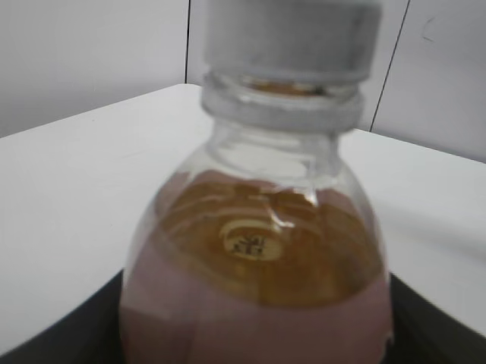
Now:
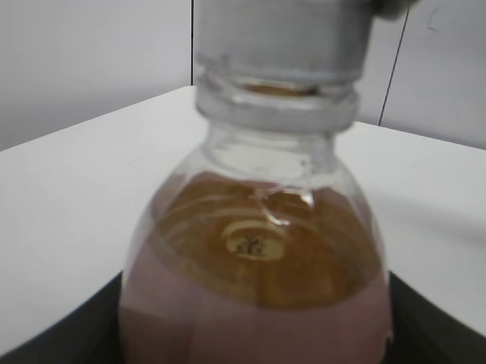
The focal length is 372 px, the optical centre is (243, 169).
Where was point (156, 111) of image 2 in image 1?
[150, 106]
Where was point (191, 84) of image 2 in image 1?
[185, 81]
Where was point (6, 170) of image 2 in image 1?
out of view
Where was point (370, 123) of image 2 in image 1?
[364, 130]
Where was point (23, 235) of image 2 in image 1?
[11, 226]
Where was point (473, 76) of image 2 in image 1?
[465, 87]
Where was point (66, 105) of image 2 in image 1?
[59, 96]
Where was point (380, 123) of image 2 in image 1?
[371, 131]
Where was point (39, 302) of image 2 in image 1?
[25, 295]
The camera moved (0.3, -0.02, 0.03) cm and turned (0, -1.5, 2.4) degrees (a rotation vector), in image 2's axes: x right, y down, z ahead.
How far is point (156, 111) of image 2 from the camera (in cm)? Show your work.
In image 1: (150, 106)
Lens distortion: small
With the camera's turn undone = (150, 106) rotated by (0, 1.5, -2.4) degrees = (158, 110)
Shift in x = 158 - 156 = 2 px, too small to triangulate
Estimated depth: about 57.4 cm
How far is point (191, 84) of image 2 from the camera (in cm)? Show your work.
In image 1: (185, 81)
Lens distortion: small
With the camera's turn undone = (185, 81) rotated by (0, 1.5, -2.4) degrees = (191, 84)
Shift in x = 191 - 191 = 0 px, too small to triangulate
Estimated depth: about 72.4 cm
